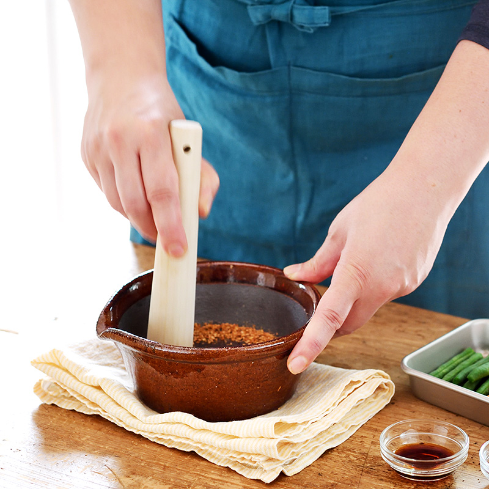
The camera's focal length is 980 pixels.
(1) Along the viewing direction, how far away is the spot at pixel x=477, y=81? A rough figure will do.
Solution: Approximately 72 cm
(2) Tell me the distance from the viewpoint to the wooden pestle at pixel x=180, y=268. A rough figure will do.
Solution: Approximately 73 cm
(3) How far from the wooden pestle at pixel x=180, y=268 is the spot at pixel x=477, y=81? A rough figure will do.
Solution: Approximately 26 cm
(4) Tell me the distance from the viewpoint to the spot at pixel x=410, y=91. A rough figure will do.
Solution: Approximately 91 cm
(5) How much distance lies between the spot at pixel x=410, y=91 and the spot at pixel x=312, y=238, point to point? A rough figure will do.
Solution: Approximately 18 cm
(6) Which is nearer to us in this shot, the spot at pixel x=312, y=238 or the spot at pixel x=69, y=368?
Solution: The spot at pixel x=69, y=368
